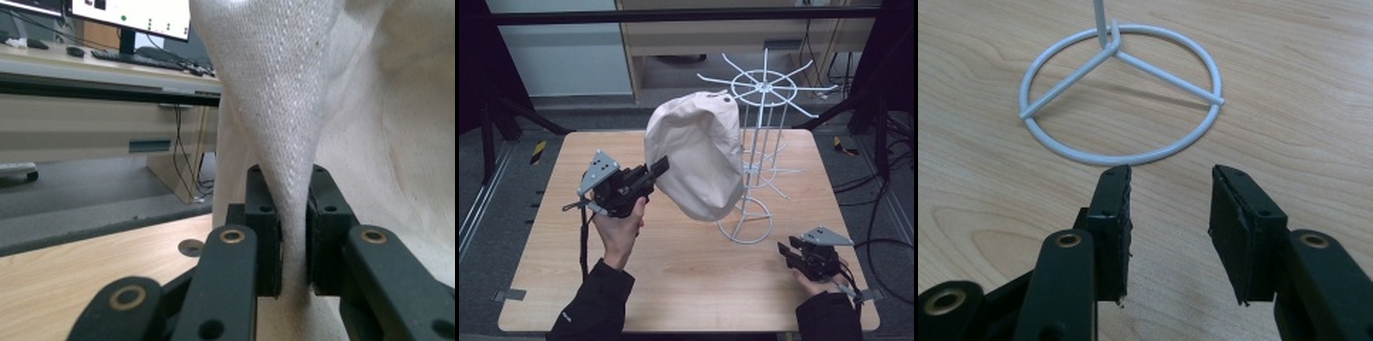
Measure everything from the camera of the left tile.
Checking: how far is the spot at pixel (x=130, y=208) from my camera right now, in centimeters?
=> The spot at pixel (x=130, y=208) lies at roughly 169 cm from the camera.
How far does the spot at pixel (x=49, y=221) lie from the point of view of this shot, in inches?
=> The spot at pixel (x=49, y=221) appears at a camera distance of 58 in.
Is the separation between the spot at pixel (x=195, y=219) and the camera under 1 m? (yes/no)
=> yes
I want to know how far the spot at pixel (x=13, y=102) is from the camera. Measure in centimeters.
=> The spot at pixel (x=13, y=102) is at a depth of 121 cm.
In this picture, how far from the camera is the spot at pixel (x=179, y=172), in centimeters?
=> From where the picture was taken, the spot at pixel (x=179, y=172) is about 182 cm away.
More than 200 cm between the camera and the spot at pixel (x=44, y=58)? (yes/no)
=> no
